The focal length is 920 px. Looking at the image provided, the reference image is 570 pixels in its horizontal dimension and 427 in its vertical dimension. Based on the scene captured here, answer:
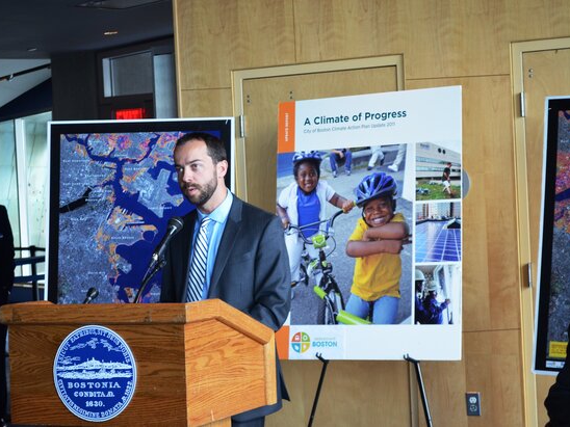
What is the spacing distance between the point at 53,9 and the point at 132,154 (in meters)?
4.06

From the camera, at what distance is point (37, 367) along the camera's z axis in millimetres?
2344

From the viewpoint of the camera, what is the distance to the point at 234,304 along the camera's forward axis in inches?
125

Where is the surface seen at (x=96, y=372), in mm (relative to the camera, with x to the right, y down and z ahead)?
(-464, 391, 2261)

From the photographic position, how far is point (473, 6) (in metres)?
4.95

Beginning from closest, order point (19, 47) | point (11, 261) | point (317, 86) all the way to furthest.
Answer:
point (317, 86) < point (11, 261) < point (19, 47)

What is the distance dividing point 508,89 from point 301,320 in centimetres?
166

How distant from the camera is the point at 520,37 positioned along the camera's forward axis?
191 inches

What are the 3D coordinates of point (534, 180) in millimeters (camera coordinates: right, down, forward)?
(1329, -178, 4893)

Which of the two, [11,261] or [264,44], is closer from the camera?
[264,44]

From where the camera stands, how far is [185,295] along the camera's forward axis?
3270 mm

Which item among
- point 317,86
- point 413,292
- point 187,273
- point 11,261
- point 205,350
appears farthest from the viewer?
point 11,261

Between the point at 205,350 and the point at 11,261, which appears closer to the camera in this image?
the point at 205,350

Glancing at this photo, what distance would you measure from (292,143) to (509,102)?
3.90ft

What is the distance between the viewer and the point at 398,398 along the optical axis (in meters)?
5.08

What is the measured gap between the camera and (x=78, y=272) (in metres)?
4.75

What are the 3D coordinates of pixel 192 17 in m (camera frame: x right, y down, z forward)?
(-0.55, -1.17, 5.45)

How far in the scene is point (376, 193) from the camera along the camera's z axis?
4.52 m

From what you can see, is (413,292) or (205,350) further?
(413,292)

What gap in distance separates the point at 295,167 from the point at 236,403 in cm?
241

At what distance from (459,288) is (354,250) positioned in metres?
0.54

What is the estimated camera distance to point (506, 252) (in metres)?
4.91

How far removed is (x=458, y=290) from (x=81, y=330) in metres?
2.44
